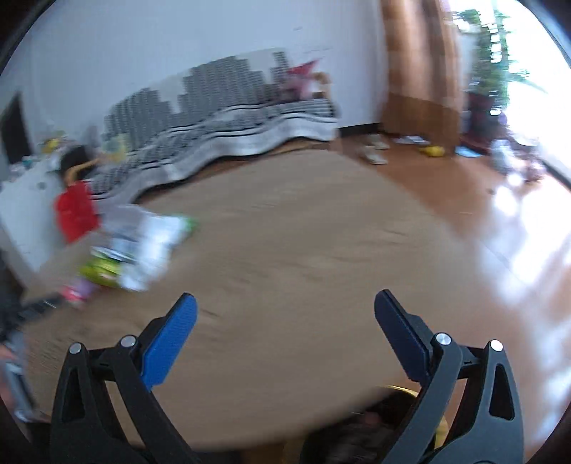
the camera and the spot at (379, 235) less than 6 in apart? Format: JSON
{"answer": false}

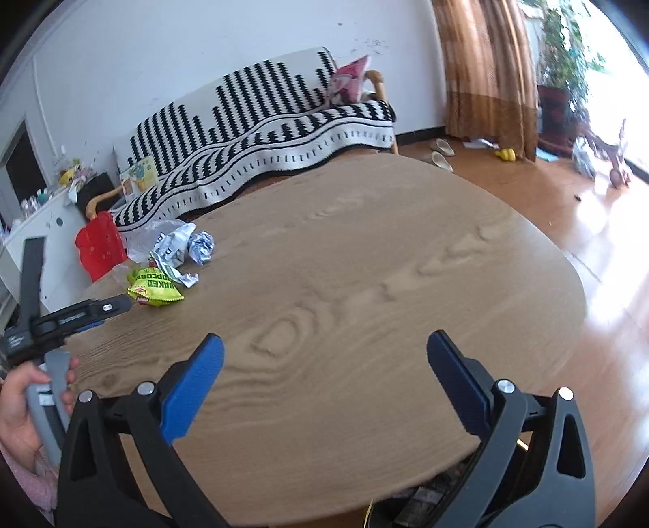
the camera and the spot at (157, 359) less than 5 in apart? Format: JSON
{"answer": false}

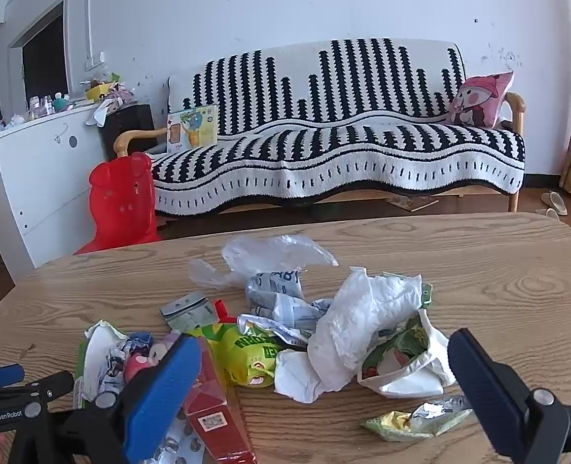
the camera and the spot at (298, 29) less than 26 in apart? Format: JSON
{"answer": false}

